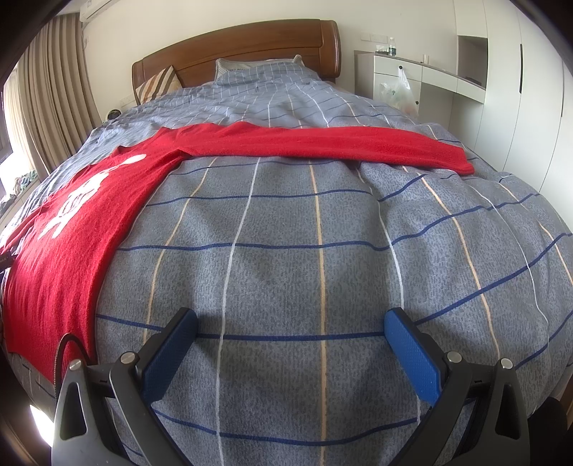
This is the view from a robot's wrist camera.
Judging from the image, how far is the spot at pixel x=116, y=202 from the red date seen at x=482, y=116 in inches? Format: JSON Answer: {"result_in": null}
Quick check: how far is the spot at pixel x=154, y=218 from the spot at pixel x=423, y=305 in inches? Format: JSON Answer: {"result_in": 7.5}
